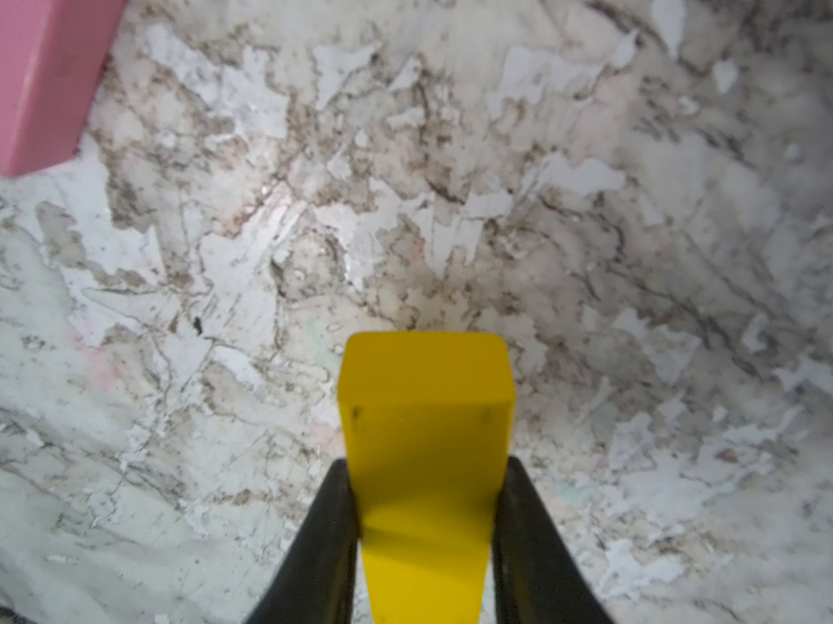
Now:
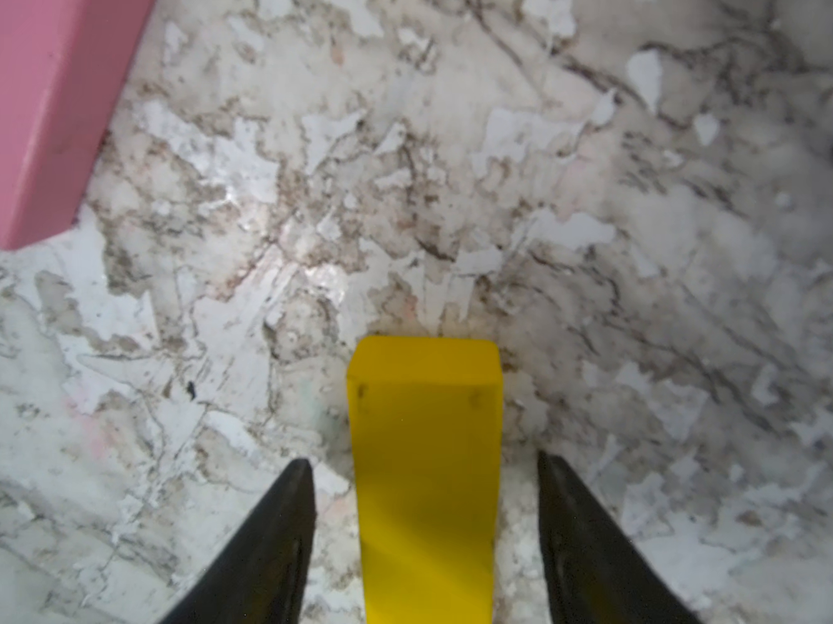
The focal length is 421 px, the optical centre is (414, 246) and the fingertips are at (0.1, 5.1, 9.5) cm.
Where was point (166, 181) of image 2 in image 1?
[171, 111]
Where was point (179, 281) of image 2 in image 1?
[185, 216]
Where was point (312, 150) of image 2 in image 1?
[324, 84]
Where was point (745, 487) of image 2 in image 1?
[726, 427]
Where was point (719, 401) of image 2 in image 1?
[710, 347]
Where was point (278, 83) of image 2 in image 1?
[289, 10]
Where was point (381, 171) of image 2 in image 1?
[394, 108]
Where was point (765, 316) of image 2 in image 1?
[762, 267]
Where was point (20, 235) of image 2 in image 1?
[21, 163]
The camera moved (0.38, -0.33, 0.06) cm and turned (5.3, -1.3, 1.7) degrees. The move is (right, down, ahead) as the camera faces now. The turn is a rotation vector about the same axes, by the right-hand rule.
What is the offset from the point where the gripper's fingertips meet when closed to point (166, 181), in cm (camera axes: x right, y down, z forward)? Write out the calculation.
In image 1: (171, 111)
Lens distortion: small
Corrected for the turn = (171, 111) rotated by (-5.3, 1.3, -1.7) degrees = (186, 161)
Disparity in x = 186 - 166 = 20 px
Pixels from centre = 186 - 414 = -228 px
Depth = (focal length * move right - pixels from centre * move ahead) / disparity = (421 * 0.38 - (-228) * 0.06) / 20 = (159.98 - (-13.68)) / 20 = 173.66 / 20 = 8.7 cm
Right of the camera = (x - centre x) * depth / focal length = (166 - 414) * 8.7 / 421 = -5.1 cm
Down from the camera = (y - centre y) * depth / focal length = (181 - 246) * 8.7 / 421 = -1.3 cm
Offset = (right, down, depth) - fingertips = (-5.1, -1.3, 8.7) - (0.1, 5.1, 9.5) = (-5.2, -6.4, -0.8) cm
Would the fingertips close on that exact spot? no
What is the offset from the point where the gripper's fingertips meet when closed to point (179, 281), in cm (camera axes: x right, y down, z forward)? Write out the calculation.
In image 1: (185, 216)
Lens distortion: small, but non-square pixels can throw off triangulation
Depth ~ 9.5 cm
Right of the camera = (x - centre x) * depth / focal length = (179 - 414) * 9.5 / 421 = -5.3 cm
Down from the camera = (y - centre y) * depth / focal length = (281 - 246) * 9.5 / 421 = 0.8 cm
Offset = (right, down, depth) - fingertips = (-5.3, 0.8, 9.5) - (0.1, 5.1, 9.5) = (-5.4, -4.3, 0.0) cm
Would the fingertips close on that exact spot? no
